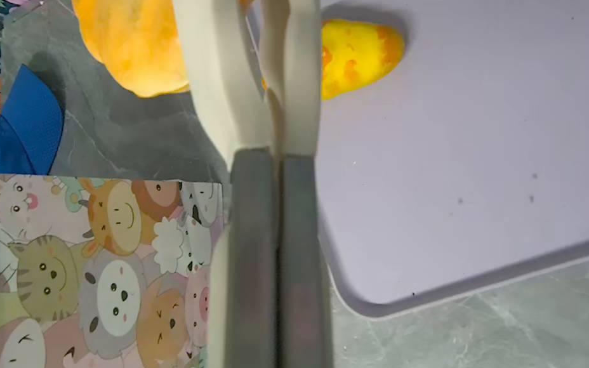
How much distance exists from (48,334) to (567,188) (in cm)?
34.9

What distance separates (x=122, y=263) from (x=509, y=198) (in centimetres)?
29.0

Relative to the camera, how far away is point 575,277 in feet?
0.971

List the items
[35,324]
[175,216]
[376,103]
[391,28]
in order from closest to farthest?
[35,324]
[391,28]
[376,103]
[175,216]

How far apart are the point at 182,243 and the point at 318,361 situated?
1.121 ft

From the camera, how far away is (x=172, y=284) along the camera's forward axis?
0.372 meters

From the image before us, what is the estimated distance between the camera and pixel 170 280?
0.371 metres

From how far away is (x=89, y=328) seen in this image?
0.961ft

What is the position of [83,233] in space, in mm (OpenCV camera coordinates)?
(-153, 33, 302)

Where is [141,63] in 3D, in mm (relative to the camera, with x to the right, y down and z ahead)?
(-48, -36, 131)

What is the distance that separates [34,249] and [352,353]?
10.12 inches

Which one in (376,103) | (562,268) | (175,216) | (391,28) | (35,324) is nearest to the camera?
(35,324)

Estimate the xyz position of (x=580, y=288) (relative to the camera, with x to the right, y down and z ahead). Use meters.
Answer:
(0.185, 0.063, 0.294)

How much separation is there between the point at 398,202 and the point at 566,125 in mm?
123

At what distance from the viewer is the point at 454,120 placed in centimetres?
33.2

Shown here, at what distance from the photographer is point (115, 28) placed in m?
0.135

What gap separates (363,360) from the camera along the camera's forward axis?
365 mm

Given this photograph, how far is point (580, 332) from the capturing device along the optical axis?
0.964ft

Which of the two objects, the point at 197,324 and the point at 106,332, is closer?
the point at 106,332

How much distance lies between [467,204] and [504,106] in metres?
0.071

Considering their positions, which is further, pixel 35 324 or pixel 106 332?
pixel 106 332

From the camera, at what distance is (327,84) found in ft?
1.171
